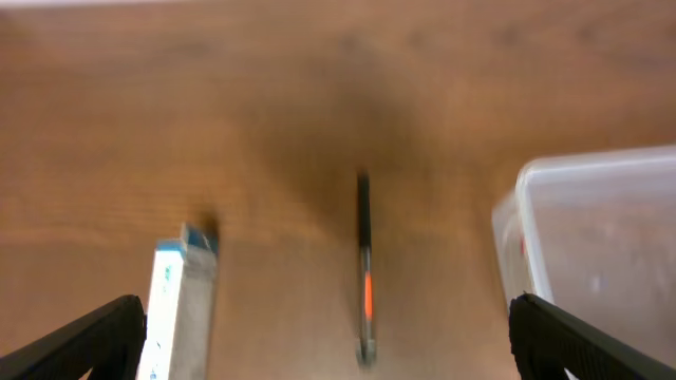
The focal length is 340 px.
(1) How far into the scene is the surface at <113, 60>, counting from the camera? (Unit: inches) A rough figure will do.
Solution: 18 in
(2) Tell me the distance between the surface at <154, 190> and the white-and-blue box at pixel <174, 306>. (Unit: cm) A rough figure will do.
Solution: 17 cm
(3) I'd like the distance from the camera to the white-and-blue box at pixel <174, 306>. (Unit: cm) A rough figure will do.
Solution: 27 cm
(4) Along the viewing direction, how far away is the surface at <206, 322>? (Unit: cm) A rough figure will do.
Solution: 33 cm
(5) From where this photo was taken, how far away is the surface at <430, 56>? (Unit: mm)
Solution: 423 mm
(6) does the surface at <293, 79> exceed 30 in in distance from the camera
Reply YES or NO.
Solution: NO
